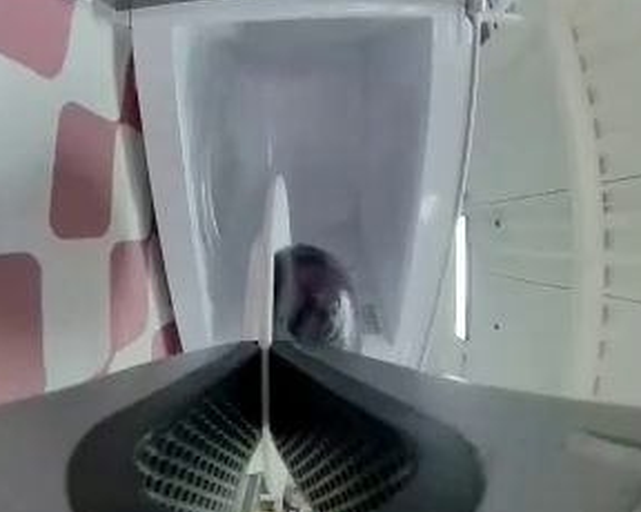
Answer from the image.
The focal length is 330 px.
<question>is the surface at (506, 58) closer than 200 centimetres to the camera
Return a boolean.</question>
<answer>false</answer>
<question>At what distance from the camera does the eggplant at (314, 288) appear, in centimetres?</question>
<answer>approx. 12.9 centimetres</answer>
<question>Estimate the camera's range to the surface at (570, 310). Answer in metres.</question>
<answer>approx. 2.317 metres</answer>
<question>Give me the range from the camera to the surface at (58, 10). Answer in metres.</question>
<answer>approx. 0.116 metres</answer>
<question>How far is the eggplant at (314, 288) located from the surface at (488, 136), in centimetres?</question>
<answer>approx. 383.3 centimetres</answer>
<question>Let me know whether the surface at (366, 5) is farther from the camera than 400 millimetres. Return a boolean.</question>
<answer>false</answer>
